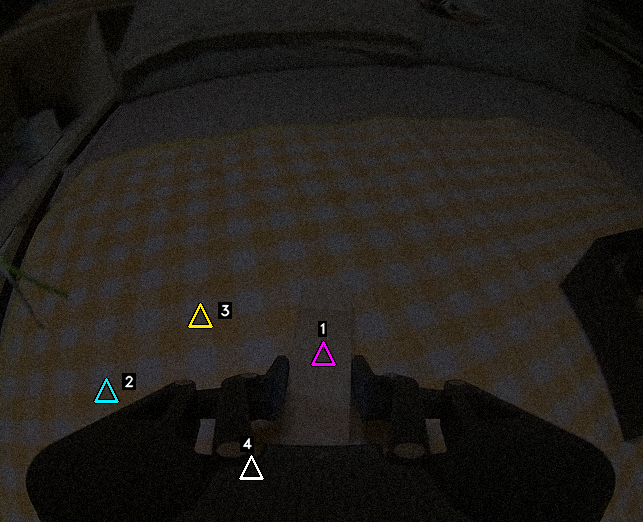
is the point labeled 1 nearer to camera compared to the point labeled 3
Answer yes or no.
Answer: yes
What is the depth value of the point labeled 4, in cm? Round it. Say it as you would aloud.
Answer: six centimetres
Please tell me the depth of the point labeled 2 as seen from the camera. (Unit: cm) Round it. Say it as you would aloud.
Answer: sixteen centimetres
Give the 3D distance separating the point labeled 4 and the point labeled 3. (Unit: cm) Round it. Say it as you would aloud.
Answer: sixteen centimetres
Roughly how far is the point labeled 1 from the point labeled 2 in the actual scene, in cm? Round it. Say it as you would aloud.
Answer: fifteen centimetres
